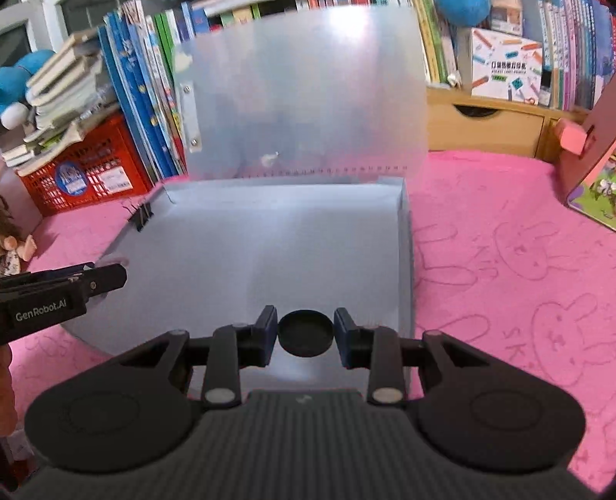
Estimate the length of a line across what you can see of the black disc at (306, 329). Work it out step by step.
Physical span ≈ 2.5 cm
Edge pixels: (306, 309), (306, 357)
Span in pixels = 357 - 309 = 48 px
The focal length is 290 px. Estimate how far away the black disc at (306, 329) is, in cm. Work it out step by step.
Distance from the camera = focal length × physical span / span in pixels = 290 × 2.5 / 48 = 15.1 cm
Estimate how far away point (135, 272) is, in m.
0.267
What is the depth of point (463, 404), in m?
0.049
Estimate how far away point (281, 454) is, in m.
0.040
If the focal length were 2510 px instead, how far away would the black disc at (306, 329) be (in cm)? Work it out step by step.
Distance from the camera = focal length × physical span / span in pixels = 2510 × 2.5 / 48 = 130.7 cm
